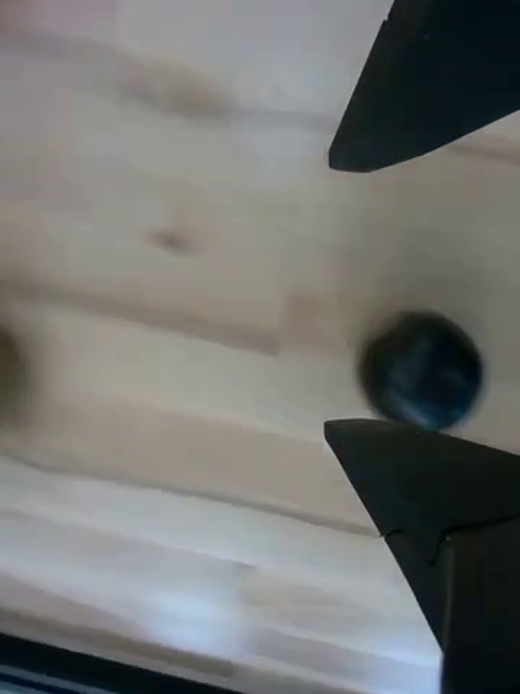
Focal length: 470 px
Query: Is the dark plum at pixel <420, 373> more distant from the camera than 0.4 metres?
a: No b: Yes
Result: a
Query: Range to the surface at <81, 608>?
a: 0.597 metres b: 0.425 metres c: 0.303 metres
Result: c
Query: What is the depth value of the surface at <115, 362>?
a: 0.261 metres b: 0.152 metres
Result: a
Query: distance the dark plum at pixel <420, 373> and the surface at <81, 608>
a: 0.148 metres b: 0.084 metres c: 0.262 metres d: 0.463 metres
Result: c
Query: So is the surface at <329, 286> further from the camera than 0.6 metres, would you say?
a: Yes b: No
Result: b
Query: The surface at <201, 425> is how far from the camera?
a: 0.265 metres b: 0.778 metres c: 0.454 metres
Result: a
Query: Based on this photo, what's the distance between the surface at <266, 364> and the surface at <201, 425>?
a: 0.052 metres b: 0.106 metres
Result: a
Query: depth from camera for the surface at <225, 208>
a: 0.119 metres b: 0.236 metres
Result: b
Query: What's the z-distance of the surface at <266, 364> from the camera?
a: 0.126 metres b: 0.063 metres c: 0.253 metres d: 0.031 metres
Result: c
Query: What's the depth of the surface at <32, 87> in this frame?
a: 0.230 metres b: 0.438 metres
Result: a
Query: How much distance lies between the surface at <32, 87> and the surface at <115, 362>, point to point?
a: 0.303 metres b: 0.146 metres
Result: b
